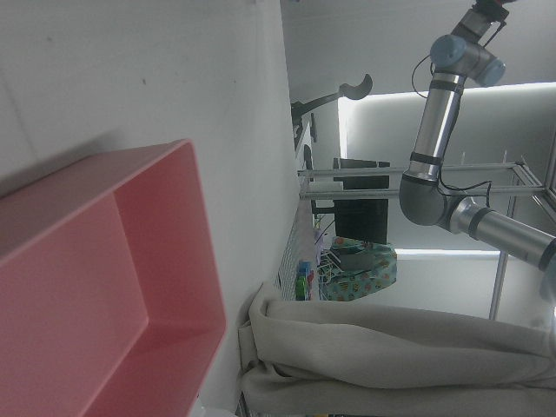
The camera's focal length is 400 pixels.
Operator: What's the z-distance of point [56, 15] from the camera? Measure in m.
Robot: 0.358 metres
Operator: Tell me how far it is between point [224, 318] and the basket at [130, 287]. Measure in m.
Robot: 0.115 metres
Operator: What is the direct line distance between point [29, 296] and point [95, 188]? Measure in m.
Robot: 0.124 metres
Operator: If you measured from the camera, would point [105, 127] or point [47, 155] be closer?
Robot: Point [47, 155]
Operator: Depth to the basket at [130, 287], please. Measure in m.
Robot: 0.463 metres
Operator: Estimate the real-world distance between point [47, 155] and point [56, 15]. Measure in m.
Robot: 0.128 metres
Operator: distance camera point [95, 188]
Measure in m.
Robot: 0.277 metres
